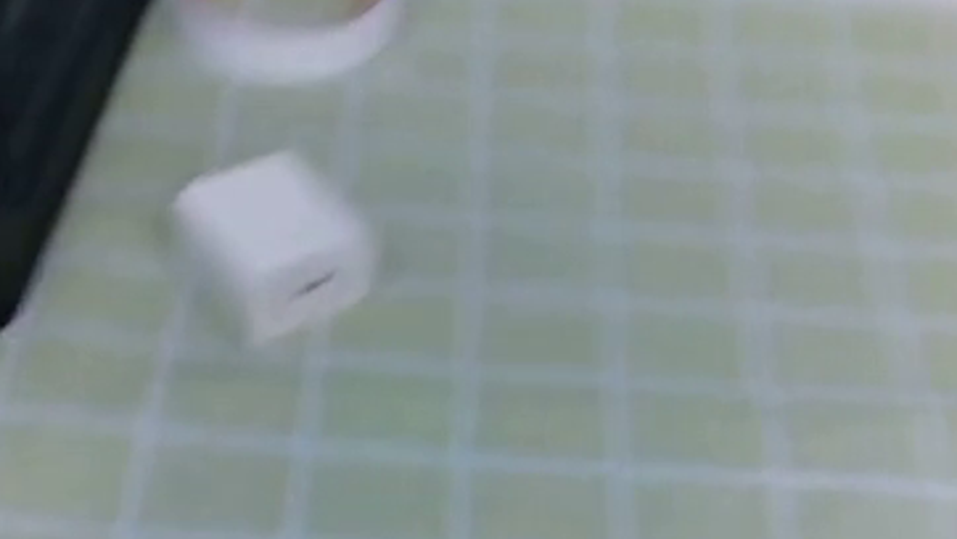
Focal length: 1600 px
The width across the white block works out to 0.053 m.
